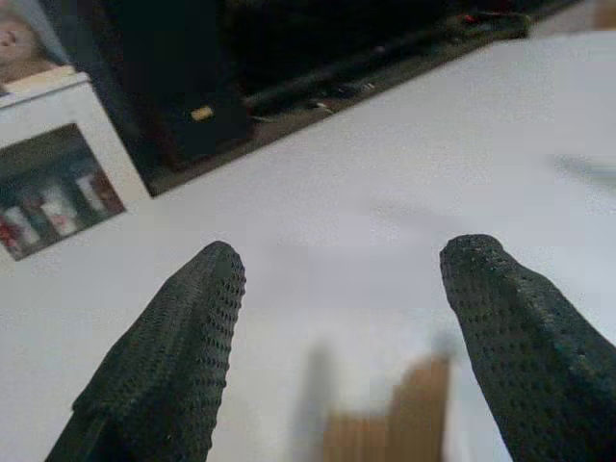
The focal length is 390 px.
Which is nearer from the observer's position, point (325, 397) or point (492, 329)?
point (492, 329)

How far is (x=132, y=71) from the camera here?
33.61 inches

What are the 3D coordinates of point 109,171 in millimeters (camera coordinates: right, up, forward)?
(-448, 130, 855)

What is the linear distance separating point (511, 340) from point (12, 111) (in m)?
0.949

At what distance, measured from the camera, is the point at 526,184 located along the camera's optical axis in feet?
1.005

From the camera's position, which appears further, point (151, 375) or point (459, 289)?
point (459, 289)

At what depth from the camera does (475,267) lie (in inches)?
3.38

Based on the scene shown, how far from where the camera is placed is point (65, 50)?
1014 millimetres

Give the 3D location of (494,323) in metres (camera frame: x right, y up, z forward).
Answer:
(0.036, -0.019, 0.078)

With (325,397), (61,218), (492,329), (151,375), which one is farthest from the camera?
(61,218)

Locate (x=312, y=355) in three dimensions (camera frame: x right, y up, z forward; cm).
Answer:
(0.0, -6.9, 21.7)

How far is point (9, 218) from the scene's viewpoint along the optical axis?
2.758ft

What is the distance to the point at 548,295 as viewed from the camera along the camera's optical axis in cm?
6.9

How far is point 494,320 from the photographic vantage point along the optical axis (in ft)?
0.256

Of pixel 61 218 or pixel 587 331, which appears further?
pixel 61 218

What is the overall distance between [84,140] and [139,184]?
14.0 centimetres

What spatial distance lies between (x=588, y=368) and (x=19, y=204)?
1.047 meters

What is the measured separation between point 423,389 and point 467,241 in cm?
11.4

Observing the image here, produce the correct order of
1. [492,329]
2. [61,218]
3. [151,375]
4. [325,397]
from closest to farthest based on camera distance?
[151,375], [492,329], [325,397], [61,218]

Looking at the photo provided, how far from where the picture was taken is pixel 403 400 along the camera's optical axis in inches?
7.02

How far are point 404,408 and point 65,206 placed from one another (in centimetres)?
94.2

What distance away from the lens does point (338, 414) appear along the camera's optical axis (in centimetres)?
18.2
